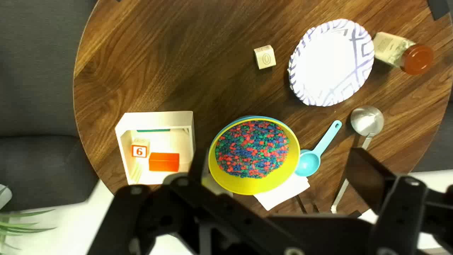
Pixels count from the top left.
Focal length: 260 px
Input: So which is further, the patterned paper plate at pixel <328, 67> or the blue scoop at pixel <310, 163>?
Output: The blue scoop.
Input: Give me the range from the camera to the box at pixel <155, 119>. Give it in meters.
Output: 0.484 meters.
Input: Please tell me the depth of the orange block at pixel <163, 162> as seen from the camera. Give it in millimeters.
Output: 534 millimeters.
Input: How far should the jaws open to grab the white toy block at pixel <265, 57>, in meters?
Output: 0.032 meters.
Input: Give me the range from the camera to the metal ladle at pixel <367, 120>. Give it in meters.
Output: 0.515 meters.
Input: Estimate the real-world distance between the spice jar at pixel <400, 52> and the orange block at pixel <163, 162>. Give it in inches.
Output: 18.1 inches.
